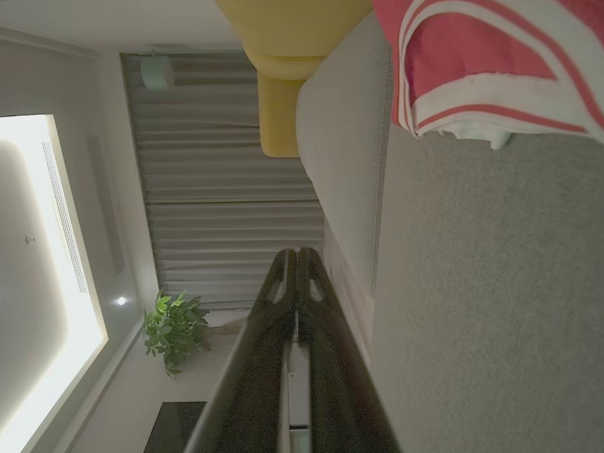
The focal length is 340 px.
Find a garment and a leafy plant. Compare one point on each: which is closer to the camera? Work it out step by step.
Garment: at (552, 44), depth ≈ 10.8 cm
Leafy plant: at (174, 324), depth ≈ 337.0 cm
Compare the depths: 10.8 < 337.0
Answer: garment
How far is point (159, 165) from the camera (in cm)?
365.2
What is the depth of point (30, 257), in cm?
255.1
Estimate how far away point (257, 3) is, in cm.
67.5
